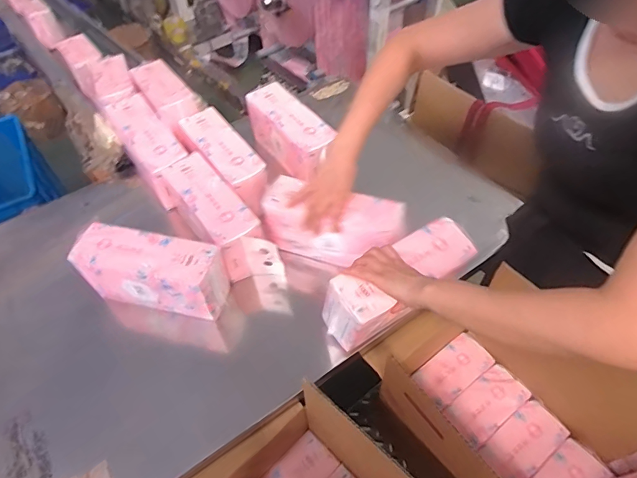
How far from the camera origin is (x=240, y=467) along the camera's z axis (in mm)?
672

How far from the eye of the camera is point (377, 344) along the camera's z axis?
2.568 feet

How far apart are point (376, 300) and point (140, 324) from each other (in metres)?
0.483

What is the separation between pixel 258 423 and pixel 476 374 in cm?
45.0

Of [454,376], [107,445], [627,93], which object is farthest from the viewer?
[454,376]

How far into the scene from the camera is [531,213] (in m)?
0.703

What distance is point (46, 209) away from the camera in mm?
969

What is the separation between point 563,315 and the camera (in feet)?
1.409

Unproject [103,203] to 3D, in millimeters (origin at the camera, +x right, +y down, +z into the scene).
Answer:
(-499, -83, 988)

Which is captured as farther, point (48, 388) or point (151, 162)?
point (151, 162)

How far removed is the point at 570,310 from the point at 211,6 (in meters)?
2.741

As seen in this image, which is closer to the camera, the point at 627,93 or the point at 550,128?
the point at 627,93

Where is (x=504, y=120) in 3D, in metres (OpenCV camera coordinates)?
(0.425, -0.271, 0.972)

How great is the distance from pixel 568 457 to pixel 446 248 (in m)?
0.446

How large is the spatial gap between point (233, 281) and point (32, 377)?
1.228ft

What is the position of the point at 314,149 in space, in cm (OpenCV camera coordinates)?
(-0.9, -19.0, 89.8)

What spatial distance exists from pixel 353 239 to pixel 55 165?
2.055 m

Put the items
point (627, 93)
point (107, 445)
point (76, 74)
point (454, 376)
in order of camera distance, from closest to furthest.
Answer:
point (627, 93) → point (107, 445) → point (454, 376) → point (76, 74)

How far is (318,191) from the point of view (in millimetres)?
772

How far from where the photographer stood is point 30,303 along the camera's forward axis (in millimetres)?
830

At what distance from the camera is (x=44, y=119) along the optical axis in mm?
2121

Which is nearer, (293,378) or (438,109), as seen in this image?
(293,378)

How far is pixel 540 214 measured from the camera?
679 mm
